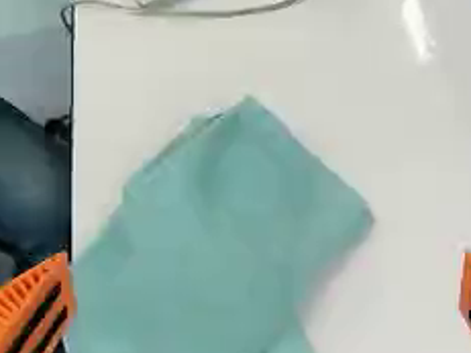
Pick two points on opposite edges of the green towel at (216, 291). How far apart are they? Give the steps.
True span ≈ 14.8 cm
Opposite edges: (85, 254), (297, 314)
Span in the image = √((297 - 85)² + (314 - 254)²) = 220 px
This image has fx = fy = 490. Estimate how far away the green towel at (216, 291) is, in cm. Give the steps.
Distance from the camera = focal length · true span / span in the image = 490 · 14.8 / 220 = 33.0 cm
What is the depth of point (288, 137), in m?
0.369
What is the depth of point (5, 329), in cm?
13.6
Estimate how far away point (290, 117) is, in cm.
40.1
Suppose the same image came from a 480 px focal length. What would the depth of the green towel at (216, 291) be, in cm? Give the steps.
Distance from the camera = focal length · true span / span in the image = 480 · 14.8 / 220 = 32.3 cm
